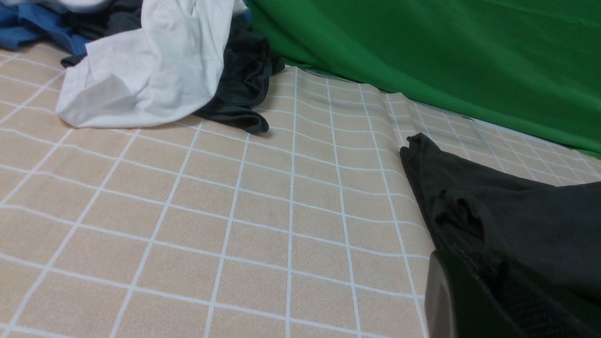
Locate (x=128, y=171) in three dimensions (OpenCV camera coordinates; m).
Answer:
(-0.137, -0.002, 0.336)

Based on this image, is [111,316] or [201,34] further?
[201,34]

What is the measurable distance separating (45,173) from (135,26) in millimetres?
225

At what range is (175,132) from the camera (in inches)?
15.74

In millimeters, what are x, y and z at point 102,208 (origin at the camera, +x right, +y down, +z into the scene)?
(-139, 24, 297)

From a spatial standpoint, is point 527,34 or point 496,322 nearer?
point 496,322

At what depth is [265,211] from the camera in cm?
34.5

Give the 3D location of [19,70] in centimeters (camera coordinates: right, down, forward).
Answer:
(-27.1, -10.0, 40.7)

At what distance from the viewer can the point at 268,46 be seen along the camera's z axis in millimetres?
549

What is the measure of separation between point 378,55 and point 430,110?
0.115 metres

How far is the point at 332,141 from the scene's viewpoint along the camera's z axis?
477 mm

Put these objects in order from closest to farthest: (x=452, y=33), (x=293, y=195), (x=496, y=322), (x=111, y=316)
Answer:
(x=496, y=322)
(x=111, y=316)
(x=293, y=195)
(x=452, y=33)

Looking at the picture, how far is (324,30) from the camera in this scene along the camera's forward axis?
606mm

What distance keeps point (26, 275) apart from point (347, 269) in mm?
206

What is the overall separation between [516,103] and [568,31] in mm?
119

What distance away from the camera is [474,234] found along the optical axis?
0.372 meters

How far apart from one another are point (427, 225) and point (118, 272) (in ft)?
0.869

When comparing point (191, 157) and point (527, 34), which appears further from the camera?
point (527, 34)

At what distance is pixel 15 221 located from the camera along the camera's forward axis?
268mm

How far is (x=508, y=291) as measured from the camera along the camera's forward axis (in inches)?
3.72

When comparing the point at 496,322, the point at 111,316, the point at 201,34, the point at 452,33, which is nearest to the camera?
the point at 496,322

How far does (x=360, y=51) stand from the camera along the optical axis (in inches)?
24.65

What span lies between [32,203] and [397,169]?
0.331 meters
